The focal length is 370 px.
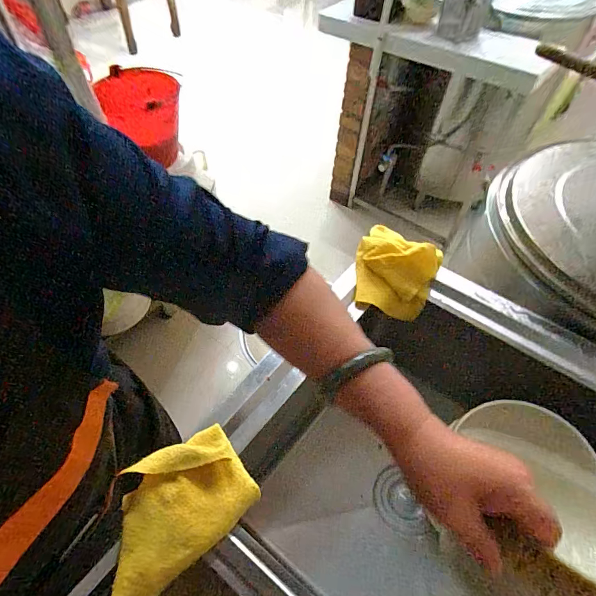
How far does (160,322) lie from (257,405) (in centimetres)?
105.0

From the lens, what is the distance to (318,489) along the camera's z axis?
62.1 cm

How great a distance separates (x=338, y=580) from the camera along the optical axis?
0.552 metres

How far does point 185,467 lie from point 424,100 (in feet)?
5.752

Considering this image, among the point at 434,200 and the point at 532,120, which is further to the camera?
the point at 434,200

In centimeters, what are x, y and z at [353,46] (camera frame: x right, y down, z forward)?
(20.3, -95.4, 158.0)

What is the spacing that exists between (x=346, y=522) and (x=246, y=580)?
0.275 m

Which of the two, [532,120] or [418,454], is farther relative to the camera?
[532,120]

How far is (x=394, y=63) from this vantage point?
1.589 metres

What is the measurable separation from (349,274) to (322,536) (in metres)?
0.450

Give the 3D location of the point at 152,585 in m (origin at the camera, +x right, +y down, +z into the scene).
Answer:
(-0.156, 0.307, 0.350)

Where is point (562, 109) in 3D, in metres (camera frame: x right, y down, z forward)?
(1.457, -1.022, 2.320)

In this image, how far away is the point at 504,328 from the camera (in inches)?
24.53

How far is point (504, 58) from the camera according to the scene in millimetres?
1689

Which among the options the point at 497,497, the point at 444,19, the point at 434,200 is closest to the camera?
the point at 497,497

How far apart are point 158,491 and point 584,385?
613 mm

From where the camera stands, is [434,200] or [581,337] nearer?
[581,337]

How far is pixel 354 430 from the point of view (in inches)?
26.23

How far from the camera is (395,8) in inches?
65.04

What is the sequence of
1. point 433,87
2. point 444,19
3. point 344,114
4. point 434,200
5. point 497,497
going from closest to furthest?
point 497,497, point 444,19, point 433,87, point 344,114, point 434,200

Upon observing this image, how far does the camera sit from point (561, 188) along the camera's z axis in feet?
2.417

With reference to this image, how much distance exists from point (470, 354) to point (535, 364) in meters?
0.092

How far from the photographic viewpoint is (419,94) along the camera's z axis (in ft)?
5.463
